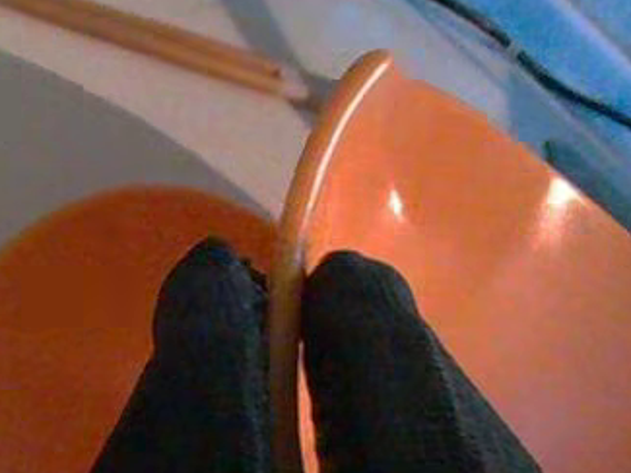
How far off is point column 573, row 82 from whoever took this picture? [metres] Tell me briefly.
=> Roughly 0.460 m.
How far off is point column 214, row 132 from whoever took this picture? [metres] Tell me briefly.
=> Roughly 0.242 m.
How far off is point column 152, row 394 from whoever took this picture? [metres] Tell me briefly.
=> Roughly 0.069 m.
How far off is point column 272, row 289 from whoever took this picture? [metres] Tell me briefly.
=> Roughly 0.090 m.
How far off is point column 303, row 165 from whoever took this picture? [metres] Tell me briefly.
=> Roughly 0.101 m.
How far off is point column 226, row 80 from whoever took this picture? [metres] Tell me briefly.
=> Roughly 0.261 m.
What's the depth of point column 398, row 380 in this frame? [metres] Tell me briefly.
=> Roughly 0.072 m.
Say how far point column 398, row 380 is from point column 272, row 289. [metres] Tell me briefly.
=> 0.023 m or so.
